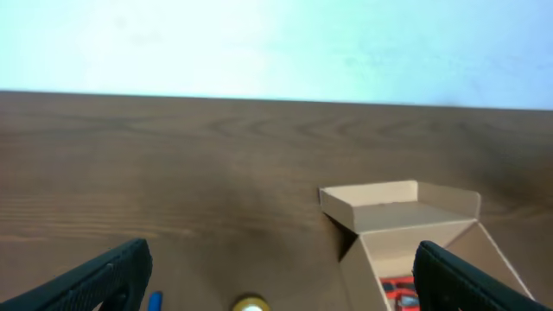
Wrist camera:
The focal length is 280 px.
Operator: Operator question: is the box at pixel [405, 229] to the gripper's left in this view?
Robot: No
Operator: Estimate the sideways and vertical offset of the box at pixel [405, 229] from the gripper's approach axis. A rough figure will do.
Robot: Right by 7 inches, then down by 7 inches
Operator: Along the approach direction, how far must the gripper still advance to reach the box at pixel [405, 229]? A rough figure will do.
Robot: Roughly 9 inches
